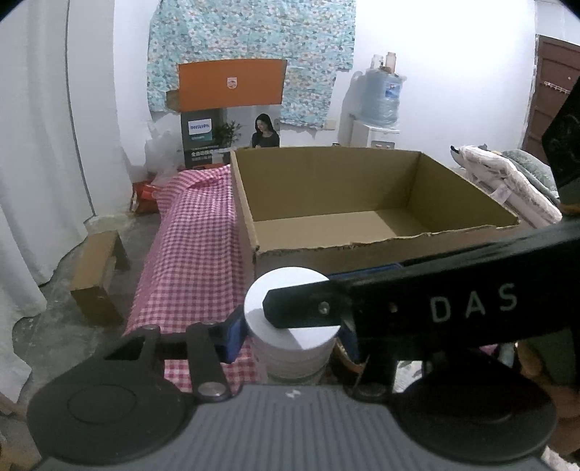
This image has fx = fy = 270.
Input: does the point at (196, 90) sit closer to the lens than the point at (111, 310) does
Output: nope
Input: does the point at (83, 201) sit closer to the lens than the point at (146, 155) does
Output: yep
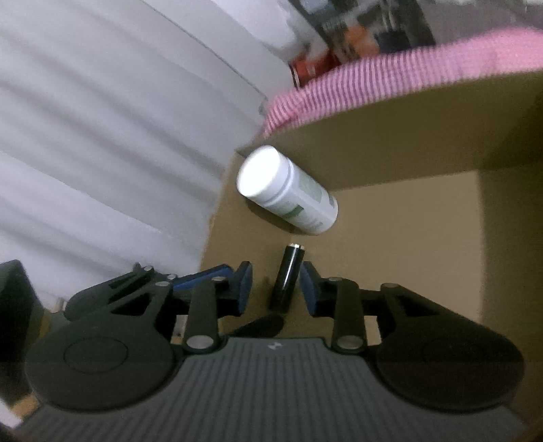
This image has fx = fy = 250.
Input: does the point at (302, 63) sit closer to the lens than the point at (314, 128) does
Output: nope
